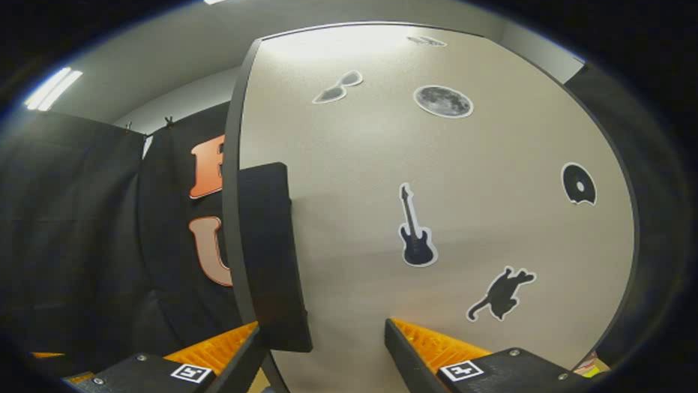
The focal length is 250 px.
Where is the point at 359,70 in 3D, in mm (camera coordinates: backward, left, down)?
(-196, -13, -135)

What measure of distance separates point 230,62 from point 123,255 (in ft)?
5.927

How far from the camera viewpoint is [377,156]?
16.9 cm

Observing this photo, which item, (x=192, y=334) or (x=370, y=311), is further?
(x=192, y=334)

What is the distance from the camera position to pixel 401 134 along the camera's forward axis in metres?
0.172

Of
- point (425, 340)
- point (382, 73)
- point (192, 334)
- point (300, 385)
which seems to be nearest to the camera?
point (425, 340)

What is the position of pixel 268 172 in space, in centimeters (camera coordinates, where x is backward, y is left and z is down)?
(-14.1, 4.9, -1.8)

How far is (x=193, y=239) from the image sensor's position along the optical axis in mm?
757

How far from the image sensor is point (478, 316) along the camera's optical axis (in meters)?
0.134

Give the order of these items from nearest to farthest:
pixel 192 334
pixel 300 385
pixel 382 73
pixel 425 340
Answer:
1. pixel 425 340
2. pixel 300 385
3. pixel 382 73
4. pixel 192 334

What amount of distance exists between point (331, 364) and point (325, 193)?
146 millimetres

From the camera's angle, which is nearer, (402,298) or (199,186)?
(402,298)

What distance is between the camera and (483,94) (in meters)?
0.177

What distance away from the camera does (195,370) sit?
0.054 meters

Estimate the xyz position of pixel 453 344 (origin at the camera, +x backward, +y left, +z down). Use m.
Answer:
(-0.092, -0.057, 0.083)

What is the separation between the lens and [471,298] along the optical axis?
0.455ft

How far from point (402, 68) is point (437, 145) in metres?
0.099

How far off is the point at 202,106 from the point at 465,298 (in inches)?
75.46

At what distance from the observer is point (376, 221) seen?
0.158 m

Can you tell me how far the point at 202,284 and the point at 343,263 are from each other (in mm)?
871

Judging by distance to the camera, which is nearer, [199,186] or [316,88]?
[316,88]

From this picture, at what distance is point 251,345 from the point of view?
0.314 ft

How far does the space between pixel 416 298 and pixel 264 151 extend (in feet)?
0.548
